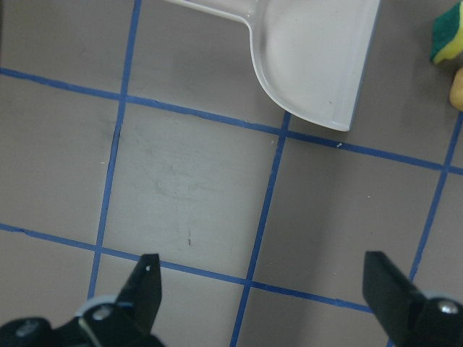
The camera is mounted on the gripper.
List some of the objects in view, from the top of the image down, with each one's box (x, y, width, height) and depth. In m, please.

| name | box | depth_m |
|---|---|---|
| white plastic dustpan | [166, 0, 214, 131] | 0.469 |
| green and yellow sponge | [430, 1, 33, 63] | 0.431 |

